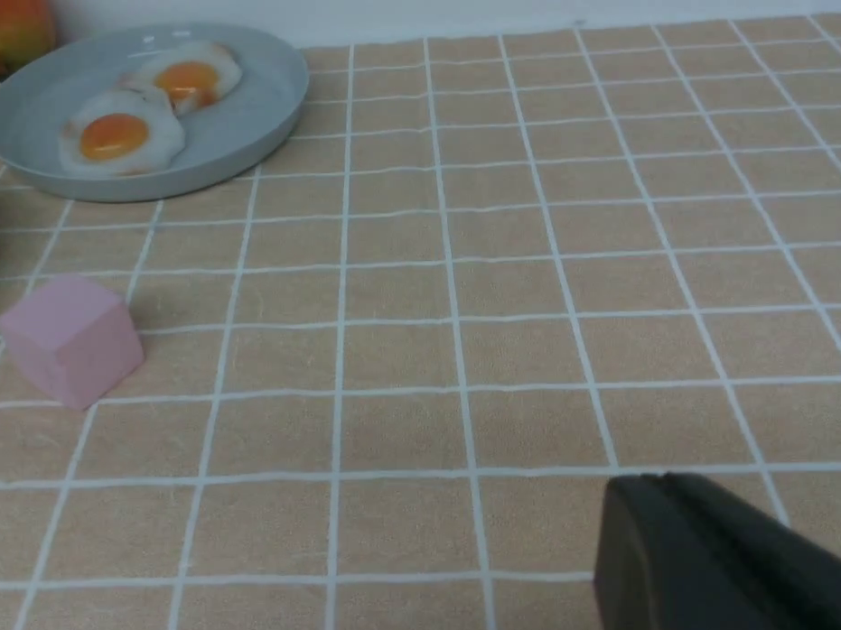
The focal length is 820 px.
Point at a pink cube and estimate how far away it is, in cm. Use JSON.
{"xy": [70, 339], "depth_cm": 30.1}
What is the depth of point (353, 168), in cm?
43.4
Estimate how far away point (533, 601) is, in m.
0.246
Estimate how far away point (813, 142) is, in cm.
41.4
